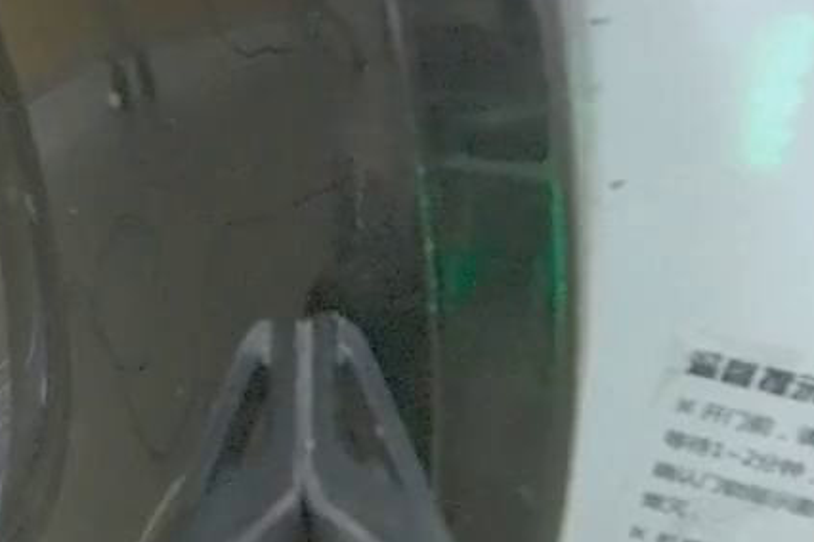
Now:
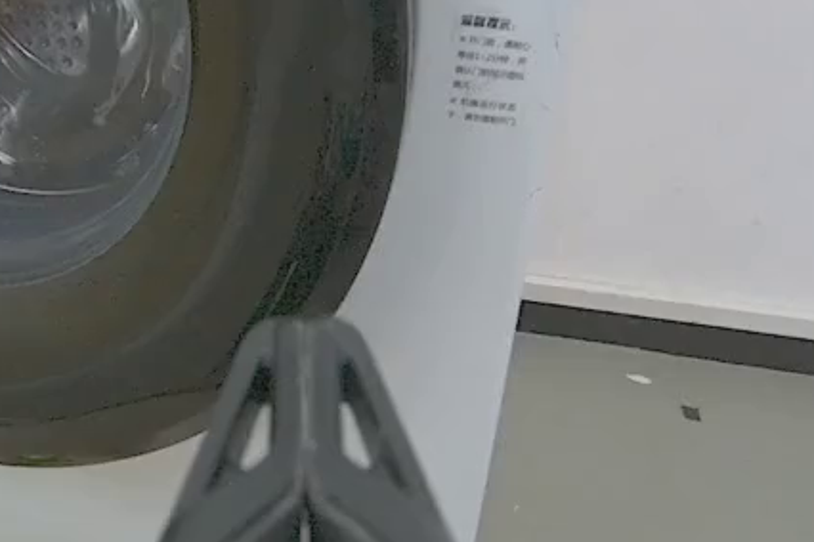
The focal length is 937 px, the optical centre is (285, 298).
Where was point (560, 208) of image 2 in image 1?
hidden
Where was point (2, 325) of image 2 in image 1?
out of view
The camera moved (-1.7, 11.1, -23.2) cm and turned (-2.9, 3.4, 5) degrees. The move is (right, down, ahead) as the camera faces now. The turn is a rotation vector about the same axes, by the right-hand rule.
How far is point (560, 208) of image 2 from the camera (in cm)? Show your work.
In image 1: hidden, so can't triangulate
Estimated depth ≈ 94.6 cm
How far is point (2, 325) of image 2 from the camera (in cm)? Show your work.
In image 1: out of view, so can't triangulate
Estimated depth ≈ 50.0 cm
